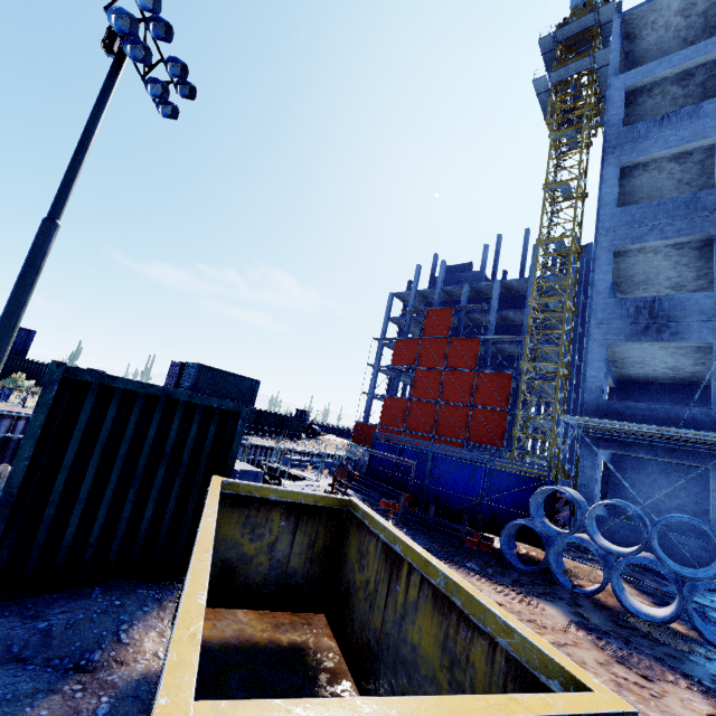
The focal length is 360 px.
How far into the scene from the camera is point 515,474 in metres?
11.3

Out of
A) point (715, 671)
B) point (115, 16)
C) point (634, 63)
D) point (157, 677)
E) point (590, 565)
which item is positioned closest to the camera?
point (157, 677)

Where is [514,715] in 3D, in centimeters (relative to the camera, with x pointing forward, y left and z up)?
(130, -57, -130)

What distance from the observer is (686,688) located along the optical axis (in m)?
5.39

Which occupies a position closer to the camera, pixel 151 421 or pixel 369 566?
pixel 369 566

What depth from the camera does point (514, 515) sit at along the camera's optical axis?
11.0 meters

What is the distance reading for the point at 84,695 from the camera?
2.97m

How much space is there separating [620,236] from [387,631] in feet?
55.2

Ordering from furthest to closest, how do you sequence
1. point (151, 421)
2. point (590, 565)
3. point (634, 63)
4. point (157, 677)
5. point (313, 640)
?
point (634, 63)
point (590, 565)
point (151, 421)
point (313, 640)
point (157, 677)

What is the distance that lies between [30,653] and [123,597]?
2.92ft

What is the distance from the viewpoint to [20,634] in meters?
3.43

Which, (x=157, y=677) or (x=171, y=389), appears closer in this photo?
(x=157, y=677)

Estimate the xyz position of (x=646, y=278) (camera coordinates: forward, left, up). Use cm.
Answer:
(1677, -1349, 375)

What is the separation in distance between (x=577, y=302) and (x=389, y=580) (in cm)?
4581

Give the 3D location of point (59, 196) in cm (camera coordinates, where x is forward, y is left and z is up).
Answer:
(835, 696, 377)

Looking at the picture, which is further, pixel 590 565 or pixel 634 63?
pixel 634 63

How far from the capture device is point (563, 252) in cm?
2670

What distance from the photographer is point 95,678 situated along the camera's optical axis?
10.4ft

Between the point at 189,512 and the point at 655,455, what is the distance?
1396cm

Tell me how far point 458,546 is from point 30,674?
9497mm

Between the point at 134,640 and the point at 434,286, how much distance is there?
54.6 meters

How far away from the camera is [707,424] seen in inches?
442

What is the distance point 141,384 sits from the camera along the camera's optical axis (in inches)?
182
